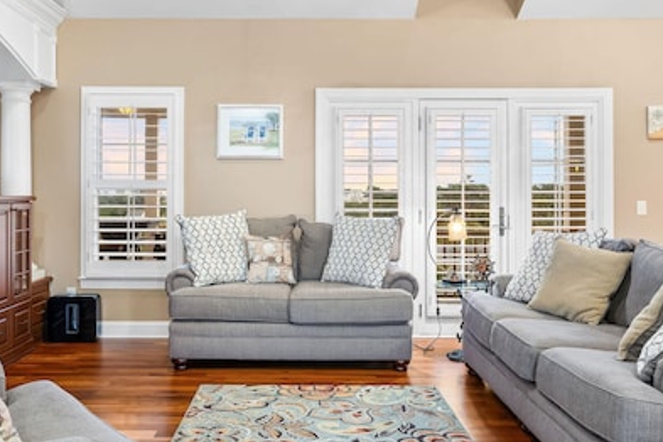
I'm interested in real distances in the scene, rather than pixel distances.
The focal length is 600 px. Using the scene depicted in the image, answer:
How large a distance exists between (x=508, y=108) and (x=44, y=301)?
4.22 meters

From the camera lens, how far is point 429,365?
4461 millimetres

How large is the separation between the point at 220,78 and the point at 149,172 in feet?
3.34

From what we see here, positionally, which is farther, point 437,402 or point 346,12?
point 346,12

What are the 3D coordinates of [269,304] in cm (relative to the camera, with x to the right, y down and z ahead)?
(-44, 58, 419)

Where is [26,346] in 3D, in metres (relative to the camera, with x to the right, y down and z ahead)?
(-2.34, 0.96, 4.51)

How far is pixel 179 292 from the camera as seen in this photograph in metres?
4.18

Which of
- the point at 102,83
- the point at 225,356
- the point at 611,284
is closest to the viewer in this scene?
the point at 611,284

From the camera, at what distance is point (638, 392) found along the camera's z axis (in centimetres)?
224

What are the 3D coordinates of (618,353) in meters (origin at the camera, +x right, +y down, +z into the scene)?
(1.22, 0.56, 2.71)

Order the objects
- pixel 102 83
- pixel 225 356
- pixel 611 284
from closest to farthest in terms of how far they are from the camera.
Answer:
pixel 611 284
pixel 225 356
pixel 102 83

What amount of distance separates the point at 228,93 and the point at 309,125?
0.75 meters

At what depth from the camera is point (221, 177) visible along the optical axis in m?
5.11

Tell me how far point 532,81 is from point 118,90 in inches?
139

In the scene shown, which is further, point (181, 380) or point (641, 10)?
point (641, 10)

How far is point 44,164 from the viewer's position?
5.01m

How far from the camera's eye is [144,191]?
5.06m

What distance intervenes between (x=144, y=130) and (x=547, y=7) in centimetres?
354

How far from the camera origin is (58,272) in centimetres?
507

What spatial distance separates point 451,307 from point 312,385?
1.81 m

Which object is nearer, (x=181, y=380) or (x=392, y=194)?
(x=181, y=380)

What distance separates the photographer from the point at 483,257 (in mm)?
5058

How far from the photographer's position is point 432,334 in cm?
528
